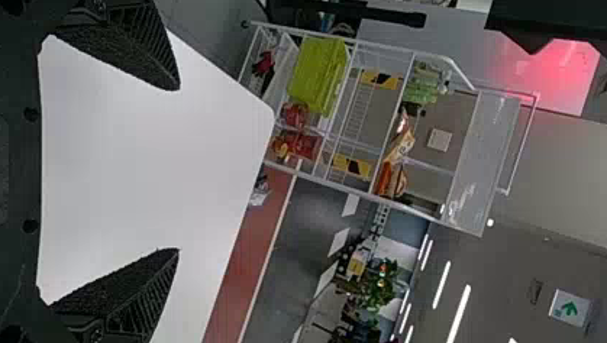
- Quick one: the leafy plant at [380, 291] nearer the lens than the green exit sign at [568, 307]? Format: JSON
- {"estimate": false}
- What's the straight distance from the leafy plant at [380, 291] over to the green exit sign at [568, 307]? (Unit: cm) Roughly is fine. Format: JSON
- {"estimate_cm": 689}
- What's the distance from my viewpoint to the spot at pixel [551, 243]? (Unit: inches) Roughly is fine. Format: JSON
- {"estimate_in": 137}
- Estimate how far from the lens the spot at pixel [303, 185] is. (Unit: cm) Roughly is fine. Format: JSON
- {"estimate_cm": 363}
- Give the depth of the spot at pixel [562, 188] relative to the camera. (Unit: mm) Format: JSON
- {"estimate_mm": 1798}
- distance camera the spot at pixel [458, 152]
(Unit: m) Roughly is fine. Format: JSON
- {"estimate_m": 1.98}
